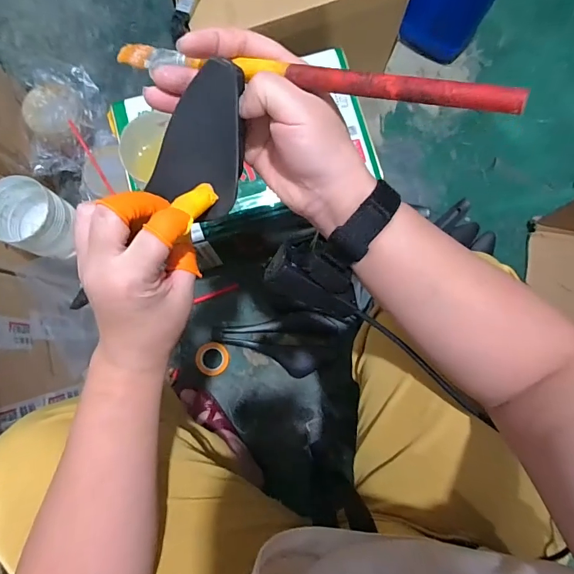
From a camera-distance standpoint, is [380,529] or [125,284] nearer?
[125,284]

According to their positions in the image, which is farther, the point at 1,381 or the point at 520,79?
the point at 520,79

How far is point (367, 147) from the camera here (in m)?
0.56

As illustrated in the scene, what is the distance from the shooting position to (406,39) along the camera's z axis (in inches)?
31.63

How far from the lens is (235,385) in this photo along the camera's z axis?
2.447 feet

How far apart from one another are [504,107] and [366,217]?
0.312 ft

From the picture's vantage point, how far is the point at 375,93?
22.1 cm

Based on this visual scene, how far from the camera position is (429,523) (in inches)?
14.98

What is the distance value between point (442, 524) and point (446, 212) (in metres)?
0.59

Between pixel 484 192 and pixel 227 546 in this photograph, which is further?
pixel 484 192

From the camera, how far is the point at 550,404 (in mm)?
251

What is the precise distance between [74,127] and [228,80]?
598mm

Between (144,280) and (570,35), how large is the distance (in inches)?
41.73

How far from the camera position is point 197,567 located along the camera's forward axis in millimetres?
357

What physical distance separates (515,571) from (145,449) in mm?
248

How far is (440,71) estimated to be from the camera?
2.727ft

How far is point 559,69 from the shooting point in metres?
0.84

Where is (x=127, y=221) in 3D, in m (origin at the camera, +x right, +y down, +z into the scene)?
(-0.100, -0.041, 0.248)

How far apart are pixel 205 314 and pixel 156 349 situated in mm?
480

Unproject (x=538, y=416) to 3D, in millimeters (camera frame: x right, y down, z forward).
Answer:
(160, 83, 253)

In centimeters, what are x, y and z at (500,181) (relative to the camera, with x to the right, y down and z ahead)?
(43.2, -21.4, 80.4)

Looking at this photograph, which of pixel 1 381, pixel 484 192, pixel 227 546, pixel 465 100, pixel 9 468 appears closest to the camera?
pixel 465 100

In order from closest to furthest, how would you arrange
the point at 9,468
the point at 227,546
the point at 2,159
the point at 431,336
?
the point at 431,336
the point at 9,468
the point at 227,546
the point at 2,159
